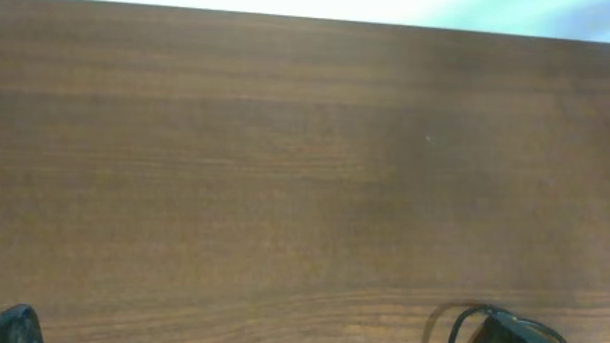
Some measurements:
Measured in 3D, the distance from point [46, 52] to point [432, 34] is 53 centimetres.
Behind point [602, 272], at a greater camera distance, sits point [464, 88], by 9 centimetres.
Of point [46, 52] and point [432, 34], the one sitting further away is point [432, 34].
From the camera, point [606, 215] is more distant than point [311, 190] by 9 centimetres.
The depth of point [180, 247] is 44 centimetres.
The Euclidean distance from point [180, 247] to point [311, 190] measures 16 centimetres.
